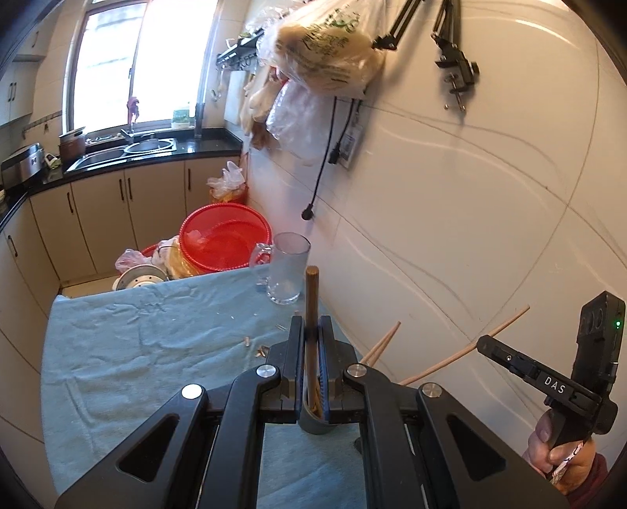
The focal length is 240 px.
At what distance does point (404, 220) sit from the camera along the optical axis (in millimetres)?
467

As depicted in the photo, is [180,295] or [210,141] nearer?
[180,295]

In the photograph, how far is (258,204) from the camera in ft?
3.781

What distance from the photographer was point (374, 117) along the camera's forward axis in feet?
1.519

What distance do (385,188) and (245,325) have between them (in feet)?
1.385

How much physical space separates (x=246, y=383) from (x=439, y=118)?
475mm

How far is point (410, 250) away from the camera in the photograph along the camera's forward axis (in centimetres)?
46.9

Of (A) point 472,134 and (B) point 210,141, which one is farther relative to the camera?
(B) point 210,141

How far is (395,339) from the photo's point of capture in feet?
1.772

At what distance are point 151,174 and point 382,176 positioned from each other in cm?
122.9

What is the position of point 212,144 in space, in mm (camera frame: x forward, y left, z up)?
(1297, 625, 735)

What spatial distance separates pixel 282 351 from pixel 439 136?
17.38 inches

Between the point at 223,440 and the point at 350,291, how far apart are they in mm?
627

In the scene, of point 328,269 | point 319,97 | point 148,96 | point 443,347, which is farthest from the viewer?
point 148,96

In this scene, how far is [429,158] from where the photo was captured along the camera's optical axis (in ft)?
1.257

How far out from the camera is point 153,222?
4.054ft

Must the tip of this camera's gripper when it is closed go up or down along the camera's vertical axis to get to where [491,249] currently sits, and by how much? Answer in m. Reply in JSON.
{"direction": "up", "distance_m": 0.053}

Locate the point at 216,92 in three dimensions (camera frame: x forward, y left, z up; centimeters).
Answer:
(125.8, 65.0, 115.4)

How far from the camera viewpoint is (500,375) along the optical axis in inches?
12.06

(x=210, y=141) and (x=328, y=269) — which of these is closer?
(x=328, y=269)

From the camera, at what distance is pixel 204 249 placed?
87.0cm

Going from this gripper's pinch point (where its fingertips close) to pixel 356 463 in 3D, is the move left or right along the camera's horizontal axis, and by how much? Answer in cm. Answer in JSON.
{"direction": "right", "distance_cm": 7.5}

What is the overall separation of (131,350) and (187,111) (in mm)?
1727

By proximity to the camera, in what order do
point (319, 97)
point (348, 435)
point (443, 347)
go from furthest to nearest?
point (319, 97)
point (443, 347)
point (348, 435)

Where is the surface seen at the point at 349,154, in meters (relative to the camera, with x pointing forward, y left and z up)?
(0.549, -0.094, 0.263)

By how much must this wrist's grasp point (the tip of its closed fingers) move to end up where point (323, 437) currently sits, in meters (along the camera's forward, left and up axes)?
(0.197, -0.020, -0.265)

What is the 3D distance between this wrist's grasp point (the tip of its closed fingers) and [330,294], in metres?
0.627
